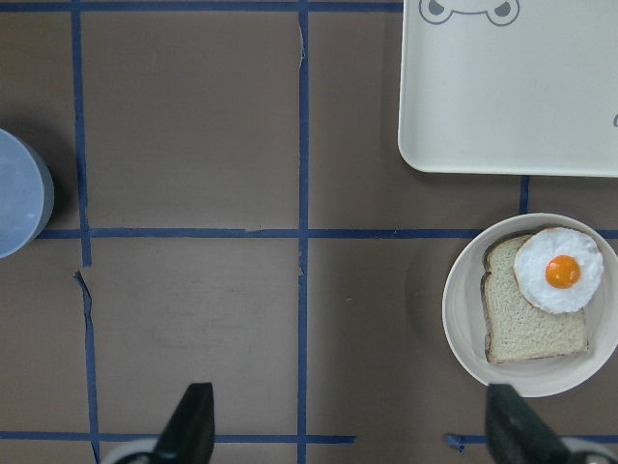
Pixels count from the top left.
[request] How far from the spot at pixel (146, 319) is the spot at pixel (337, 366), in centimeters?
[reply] Around 22.0 cm
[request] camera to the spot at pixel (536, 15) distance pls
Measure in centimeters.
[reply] Around 46.6 cm
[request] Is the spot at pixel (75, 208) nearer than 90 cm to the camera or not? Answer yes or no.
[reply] Yes
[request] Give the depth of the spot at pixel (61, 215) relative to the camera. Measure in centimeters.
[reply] Around 48.8 cm
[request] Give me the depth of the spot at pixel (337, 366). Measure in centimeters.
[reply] Around 50.5 cm
